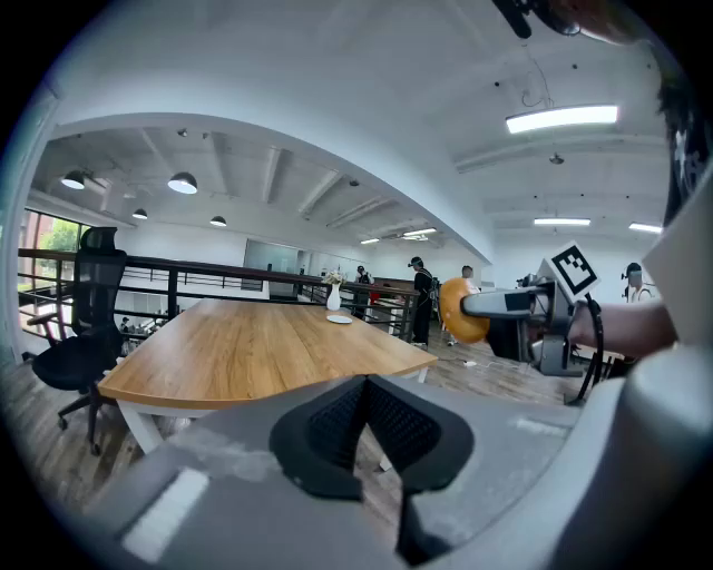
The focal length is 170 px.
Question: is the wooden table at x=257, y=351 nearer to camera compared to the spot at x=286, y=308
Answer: Yes.

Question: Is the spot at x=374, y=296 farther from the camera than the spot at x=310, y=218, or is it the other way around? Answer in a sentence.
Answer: Of the two, the spot at x=374, y=296 and the spot at x=310, y=218, the farther is the spot at x=310, y=218.

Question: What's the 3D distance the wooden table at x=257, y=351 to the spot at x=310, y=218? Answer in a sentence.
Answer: The actual distance between the wooden table at x=257, y=351 and the spot at x=310, y=218 is close to 7.02 m.

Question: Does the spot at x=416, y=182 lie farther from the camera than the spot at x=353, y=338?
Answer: Yes.

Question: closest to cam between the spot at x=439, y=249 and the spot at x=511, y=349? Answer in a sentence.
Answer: Comparing how far the spot at x=439, y=249 and the spot at x=511, y=349 are from the camera, the nearer is the spot at x=511, y=349.

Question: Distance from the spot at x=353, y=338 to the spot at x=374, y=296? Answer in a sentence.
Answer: The straight-line distance between the spot at x=374, y=296 and the spot at x=353, y=338 is 2.67 m.

